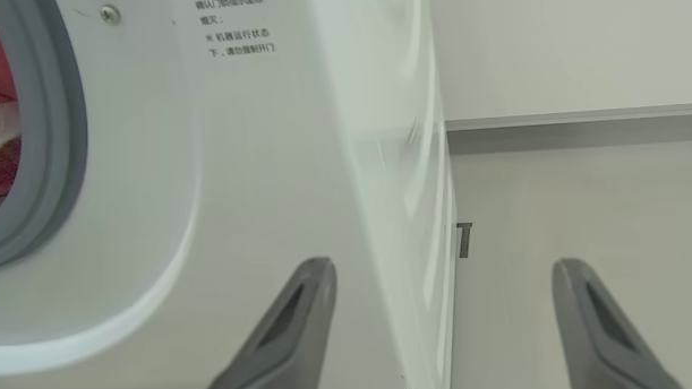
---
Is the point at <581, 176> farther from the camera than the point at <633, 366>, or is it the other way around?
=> The point at <581, 176>.
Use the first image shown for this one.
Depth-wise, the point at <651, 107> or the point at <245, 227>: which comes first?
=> The point at <245, 227>.
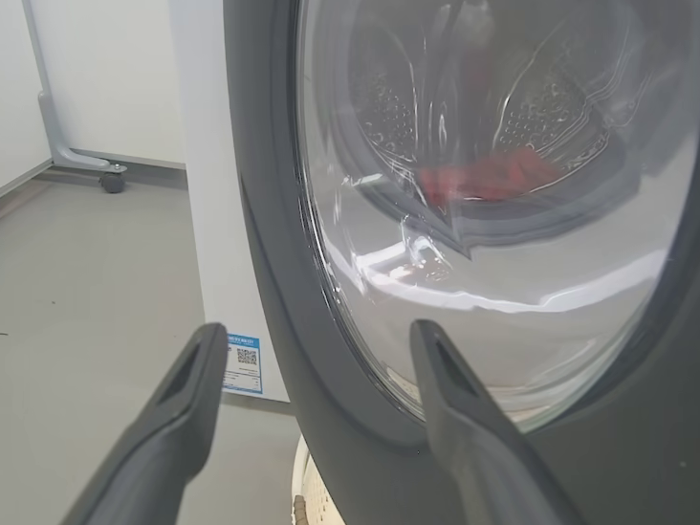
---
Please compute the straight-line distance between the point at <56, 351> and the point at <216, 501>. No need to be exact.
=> About 34 centimetres.
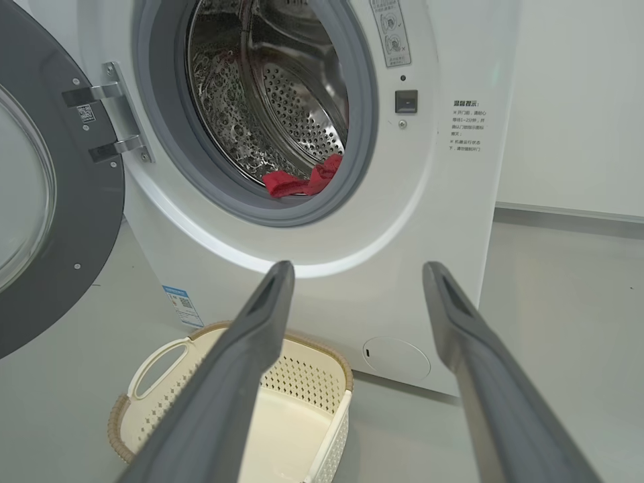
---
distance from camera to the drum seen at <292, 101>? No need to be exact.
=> About 73 centimetres.
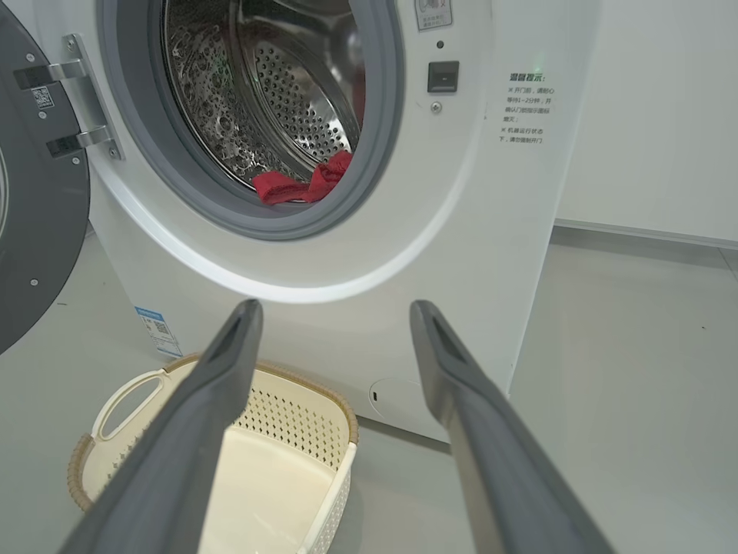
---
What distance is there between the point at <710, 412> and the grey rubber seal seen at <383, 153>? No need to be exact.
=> About 61 centimetres.
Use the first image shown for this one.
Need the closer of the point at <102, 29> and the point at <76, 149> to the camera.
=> The point at <102, 29>.
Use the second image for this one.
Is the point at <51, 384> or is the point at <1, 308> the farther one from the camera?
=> The point at <1, 308>.
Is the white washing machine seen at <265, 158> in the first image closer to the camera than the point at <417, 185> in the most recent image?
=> Yes.
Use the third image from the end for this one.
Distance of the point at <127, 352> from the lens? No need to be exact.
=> About 67 centimetres.
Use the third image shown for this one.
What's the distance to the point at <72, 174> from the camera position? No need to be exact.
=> About 41 centimetres.
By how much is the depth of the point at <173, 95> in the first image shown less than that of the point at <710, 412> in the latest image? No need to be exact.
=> 30 centimetres.
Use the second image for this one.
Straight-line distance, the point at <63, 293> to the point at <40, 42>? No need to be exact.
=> About 53 centimetres.
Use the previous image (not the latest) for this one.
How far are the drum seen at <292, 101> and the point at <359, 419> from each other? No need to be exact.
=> About 63 centimetres.
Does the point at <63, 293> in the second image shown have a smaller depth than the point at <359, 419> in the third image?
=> No.
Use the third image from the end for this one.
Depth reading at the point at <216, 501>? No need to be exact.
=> About 51 centimetres.
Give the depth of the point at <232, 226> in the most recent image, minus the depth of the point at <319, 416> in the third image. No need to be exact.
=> -8 centimetres.
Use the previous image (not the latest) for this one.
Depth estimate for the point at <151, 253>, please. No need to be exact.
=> About 59 centimetres.
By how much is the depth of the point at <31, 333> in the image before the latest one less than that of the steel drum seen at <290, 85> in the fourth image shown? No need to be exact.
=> 26 centimetres.
